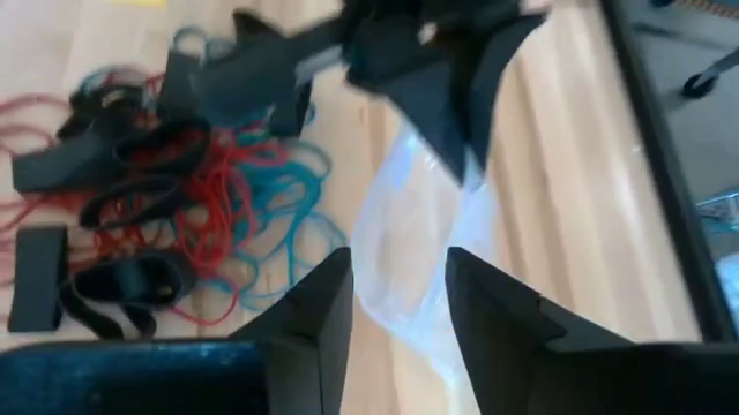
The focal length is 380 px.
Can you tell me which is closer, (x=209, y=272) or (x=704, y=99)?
(x=209, y=272)

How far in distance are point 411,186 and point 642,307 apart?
244 mm

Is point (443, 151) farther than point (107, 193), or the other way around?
point (107, 193)

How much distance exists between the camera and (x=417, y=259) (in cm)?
28.9

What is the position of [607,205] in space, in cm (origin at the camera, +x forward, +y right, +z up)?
(36.6, 23.6, 0.1)

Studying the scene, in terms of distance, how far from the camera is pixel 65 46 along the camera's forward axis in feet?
0.852

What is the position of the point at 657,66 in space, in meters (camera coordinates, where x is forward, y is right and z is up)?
(1.783, 1.394, 0.674)

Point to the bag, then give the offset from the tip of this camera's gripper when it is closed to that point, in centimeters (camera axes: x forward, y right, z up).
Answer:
(403, 241), offset (18.1, 1.7, -0.9)

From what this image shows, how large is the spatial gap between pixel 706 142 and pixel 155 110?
7.288 ft

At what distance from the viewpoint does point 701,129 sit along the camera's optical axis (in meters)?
1.704

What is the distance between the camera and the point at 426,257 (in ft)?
0.959

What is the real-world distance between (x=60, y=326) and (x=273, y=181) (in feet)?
0.486

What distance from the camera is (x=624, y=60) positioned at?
1.422 ft

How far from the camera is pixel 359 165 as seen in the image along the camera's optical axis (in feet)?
0.984

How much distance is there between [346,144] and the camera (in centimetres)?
30.3

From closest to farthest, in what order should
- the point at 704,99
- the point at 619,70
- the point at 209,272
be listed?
the point at 209,272, the point at 619,70, the point at 704,99

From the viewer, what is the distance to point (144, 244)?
0.762 feet

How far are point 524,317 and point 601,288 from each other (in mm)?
326
